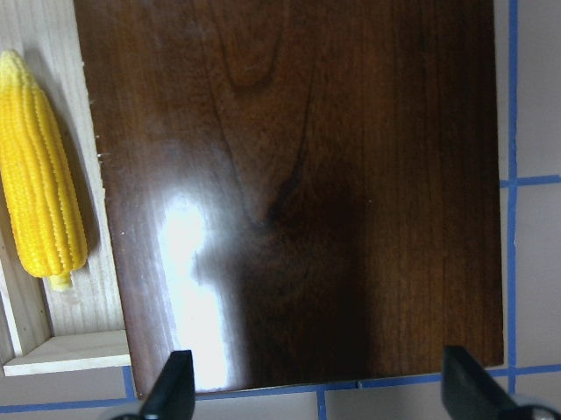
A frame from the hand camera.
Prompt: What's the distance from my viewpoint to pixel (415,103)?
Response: 10.1in

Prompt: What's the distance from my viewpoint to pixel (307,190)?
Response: 10.4in

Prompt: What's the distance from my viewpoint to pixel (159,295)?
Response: 10.8in

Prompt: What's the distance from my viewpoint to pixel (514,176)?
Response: 18.8in

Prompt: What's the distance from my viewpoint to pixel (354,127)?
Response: 10.1in

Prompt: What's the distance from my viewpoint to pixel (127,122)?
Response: 10.1in

